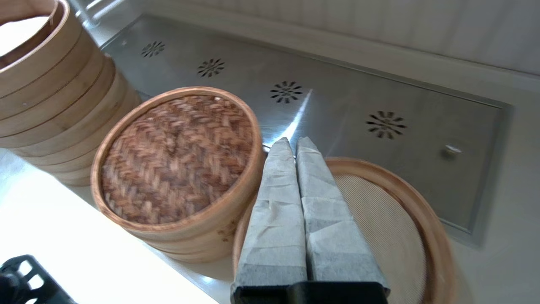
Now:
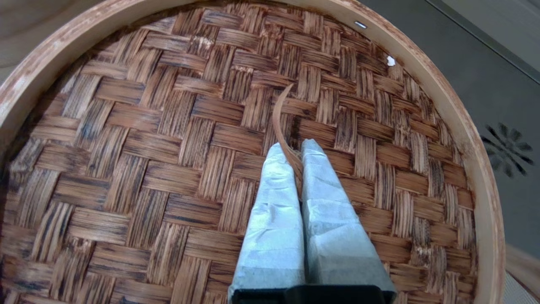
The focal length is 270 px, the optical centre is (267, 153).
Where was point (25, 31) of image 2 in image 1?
[96, 129]
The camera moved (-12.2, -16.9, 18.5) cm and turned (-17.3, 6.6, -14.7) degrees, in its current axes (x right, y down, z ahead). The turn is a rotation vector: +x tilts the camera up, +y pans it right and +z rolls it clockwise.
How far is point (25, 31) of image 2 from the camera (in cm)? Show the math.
In image 1: (96, 129)
Lens distortion: small
Corrected for the turn = (96, 129) rotated by (17.3, -6.6, 14.7) degrees = (52, -22)
Shift in y = -22 − 31 = -53 px
Pixels from centre = -22 − 153 = -175 px
Depth = (focal length × move down − pixels from centre × move ahead) ÷ shift = (270 × (-16.9) − (-175) × 18.5) ÷ (-53) = (-4563 − (-3237.5)) ÷ (-53) = -1325.5 ÷ (-53) = 25.0 cm
